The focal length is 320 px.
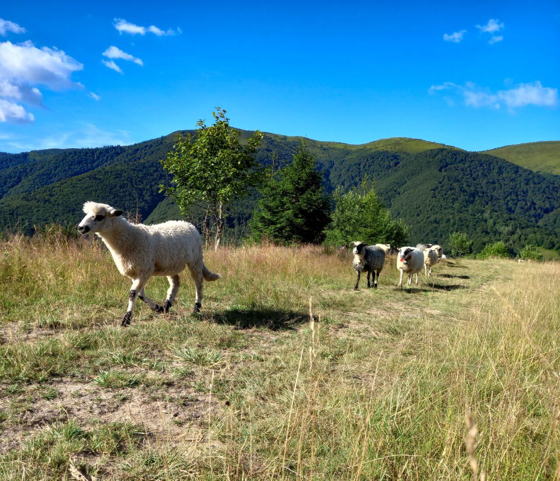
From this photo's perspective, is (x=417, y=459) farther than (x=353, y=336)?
No

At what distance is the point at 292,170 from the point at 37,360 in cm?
1901

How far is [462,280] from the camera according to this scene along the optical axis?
51.2 ft

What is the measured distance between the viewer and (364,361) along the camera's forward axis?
4562mm

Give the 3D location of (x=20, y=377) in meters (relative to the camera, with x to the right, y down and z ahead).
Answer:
(-2.86, 1.51, 3.52)

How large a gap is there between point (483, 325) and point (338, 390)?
3.58m

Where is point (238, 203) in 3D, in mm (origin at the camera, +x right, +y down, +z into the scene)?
(-2903, -2538, 22156)

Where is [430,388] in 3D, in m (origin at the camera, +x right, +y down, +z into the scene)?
(1.59, 1.57, 3.37)

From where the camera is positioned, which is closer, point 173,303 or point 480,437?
point 480,437

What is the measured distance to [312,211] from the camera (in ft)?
68.7

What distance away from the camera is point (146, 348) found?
457cm

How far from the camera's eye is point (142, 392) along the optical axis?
136 inches

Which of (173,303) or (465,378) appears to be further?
(173,303)

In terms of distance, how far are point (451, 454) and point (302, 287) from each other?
7.67 meters

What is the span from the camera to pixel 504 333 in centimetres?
518

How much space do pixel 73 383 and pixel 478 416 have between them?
4169 millimetres

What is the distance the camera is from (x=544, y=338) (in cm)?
543

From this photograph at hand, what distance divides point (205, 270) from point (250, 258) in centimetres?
476

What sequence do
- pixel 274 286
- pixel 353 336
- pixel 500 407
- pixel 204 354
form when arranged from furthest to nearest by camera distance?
1. pixel 274 286
2. pixel 353 336
3. pixel 204 354
4. pixel 500 407

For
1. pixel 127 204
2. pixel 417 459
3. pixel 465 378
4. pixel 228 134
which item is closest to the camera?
pixel 417 459

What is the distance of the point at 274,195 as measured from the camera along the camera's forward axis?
72.9 ft

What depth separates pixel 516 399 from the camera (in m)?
3.34

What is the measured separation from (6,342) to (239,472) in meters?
4.15
